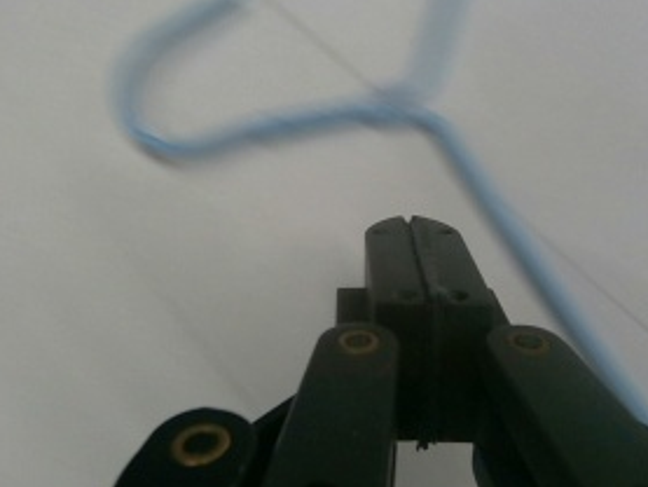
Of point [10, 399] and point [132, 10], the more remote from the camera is point [132, 10].
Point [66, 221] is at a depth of 17.5 cm.
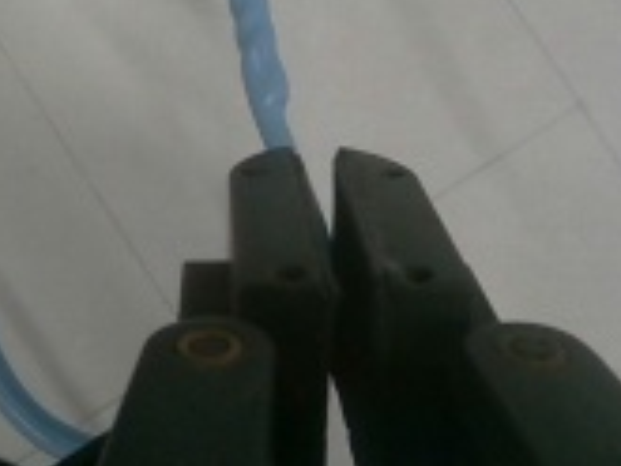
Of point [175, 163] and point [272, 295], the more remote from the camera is point [175, 163].
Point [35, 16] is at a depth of 16.3 cm.
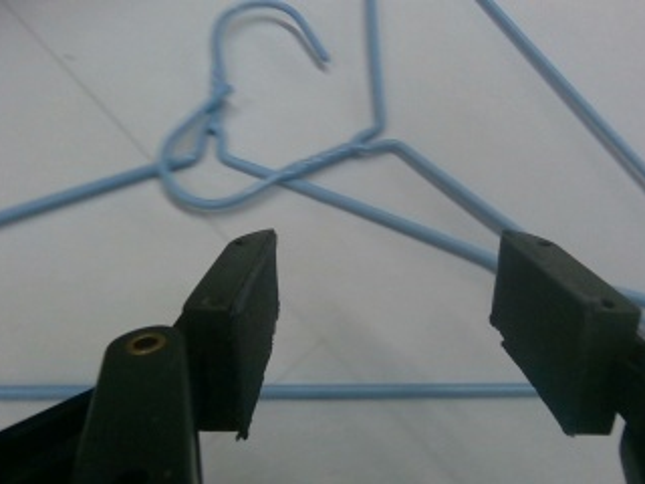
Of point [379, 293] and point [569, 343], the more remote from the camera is point [379, 293].
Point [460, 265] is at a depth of 17.3 cm.
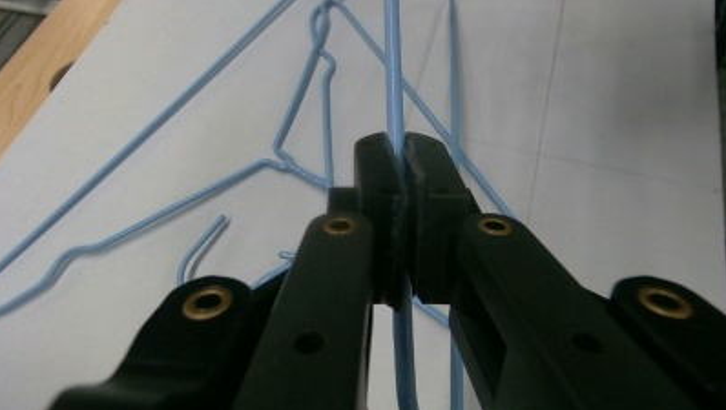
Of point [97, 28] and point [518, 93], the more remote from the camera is point [97, 28].
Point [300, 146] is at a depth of 28.4 cm.
